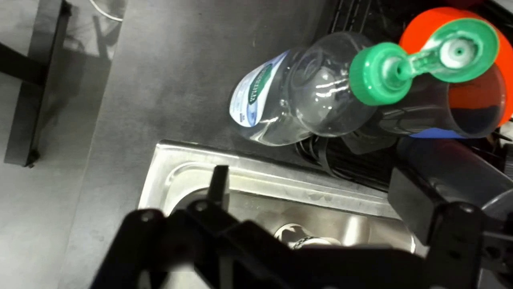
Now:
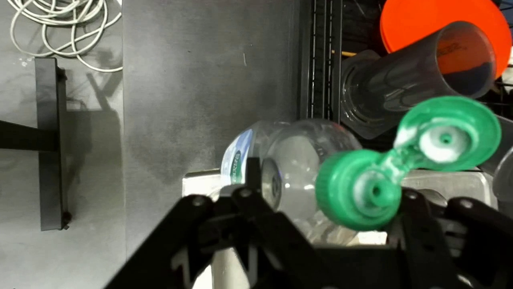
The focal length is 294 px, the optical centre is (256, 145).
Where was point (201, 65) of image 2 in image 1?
[208, 32]
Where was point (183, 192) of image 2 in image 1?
[154, 158]
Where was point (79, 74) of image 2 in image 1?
[85, 14]
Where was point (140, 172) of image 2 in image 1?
[114, 124]
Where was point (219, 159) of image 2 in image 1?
[200, 133]
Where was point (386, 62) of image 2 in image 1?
hidden
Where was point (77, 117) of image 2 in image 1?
[71, 56]
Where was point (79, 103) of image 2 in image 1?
[77, 44]
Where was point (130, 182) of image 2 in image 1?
[101, 131]
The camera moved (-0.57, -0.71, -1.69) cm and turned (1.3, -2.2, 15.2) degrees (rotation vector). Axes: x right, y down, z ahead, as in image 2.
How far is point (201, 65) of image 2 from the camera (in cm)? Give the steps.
Same point in image 1: (208, 32)
Lens distortion: small
With the camera's turn undone = (208, 32) rotated by (-1.3, 2.2, -15.2) degrees = (193, 55)
Parallax in y = 55 − 65 = -10 px
Pixels from centre = 55 − 145 = -90 px
Depth = (focal length × move down − pixels from centre × move ahead) / parallax = (294 × (-0.71) − (-90) × (-1.69)) / (-10) = (-208.74 − 152.1) / (-10) = -360.84 / (-10) = 36.1 cm
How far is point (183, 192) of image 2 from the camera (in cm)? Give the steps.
Same point in image 1: (154, 158)
Lens distortion: small
With the camera's turn undone = (154, 158) rotated by (-1.3, 2.2, -15.2) degrees = (174, 189)
Parallax in x = 174 − 183 = -9 px, too small to triangulate
Depth ≈ 33.8 cm
